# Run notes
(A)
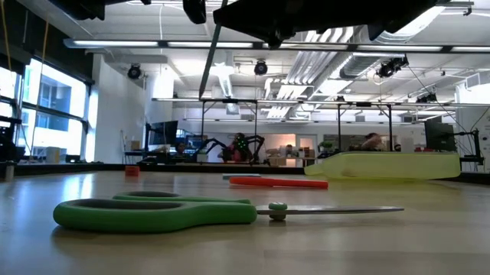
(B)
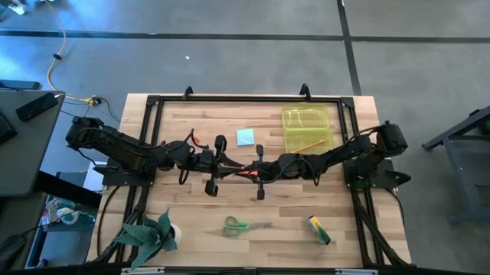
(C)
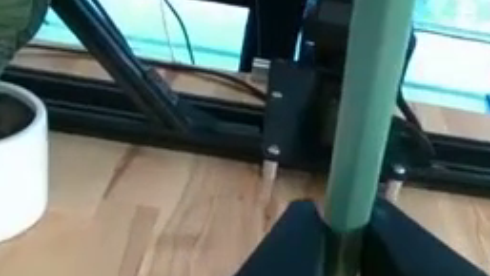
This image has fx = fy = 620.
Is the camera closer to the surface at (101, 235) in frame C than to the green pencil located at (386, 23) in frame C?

no

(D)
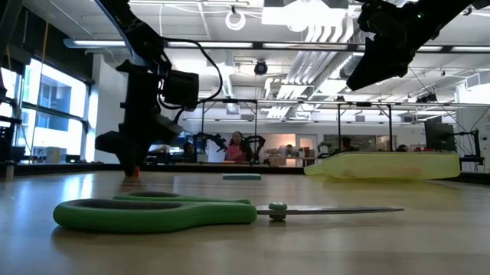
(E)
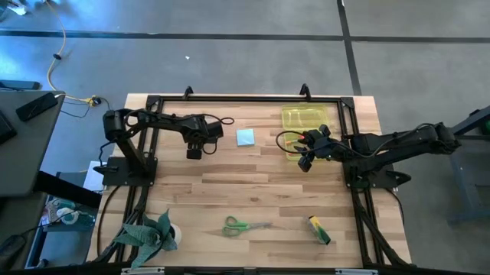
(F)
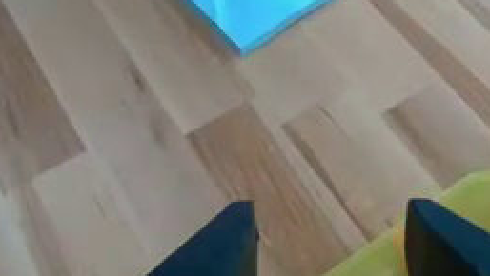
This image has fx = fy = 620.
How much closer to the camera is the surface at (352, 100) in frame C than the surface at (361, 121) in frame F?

23.3 cm

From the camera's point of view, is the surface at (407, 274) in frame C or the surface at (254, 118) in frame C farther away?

the surface at (254, 118) in frame C

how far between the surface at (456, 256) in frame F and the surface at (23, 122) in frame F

27.9 cm

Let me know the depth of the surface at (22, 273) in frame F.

28.1 cm

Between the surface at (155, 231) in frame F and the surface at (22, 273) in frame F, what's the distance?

6.0 cm

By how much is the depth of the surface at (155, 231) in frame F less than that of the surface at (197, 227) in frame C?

16.0 cm

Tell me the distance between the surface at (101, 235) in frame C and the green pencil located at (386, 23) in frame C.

38.0 cm

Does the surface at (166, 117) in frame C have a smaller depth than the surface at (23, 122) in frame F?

no

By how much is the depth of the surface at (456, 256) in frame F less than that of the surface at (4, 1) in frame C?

25.8 cm

